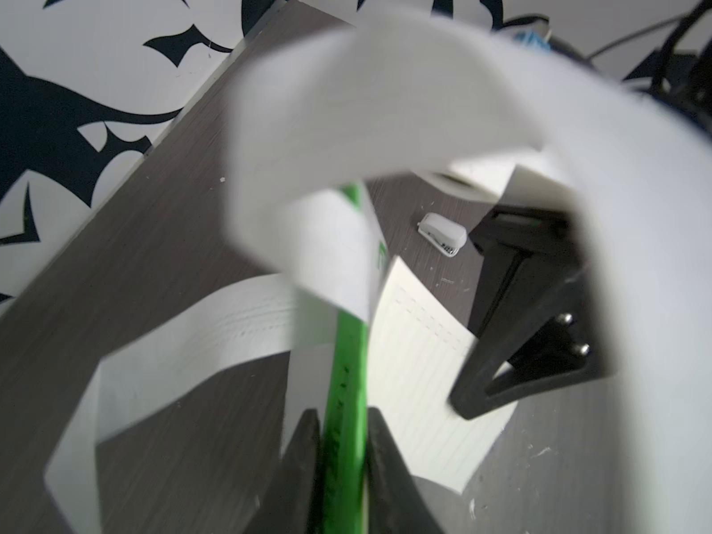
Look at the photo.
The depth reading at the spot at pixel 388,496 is 2.5 in.
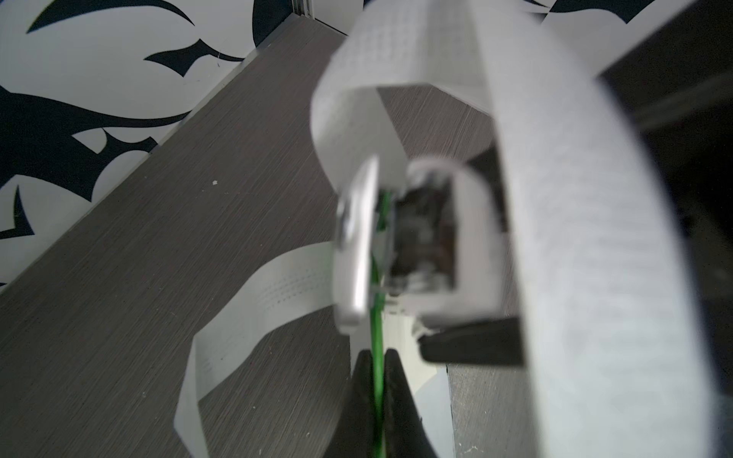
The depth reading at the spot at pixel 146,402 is 11.5 in.
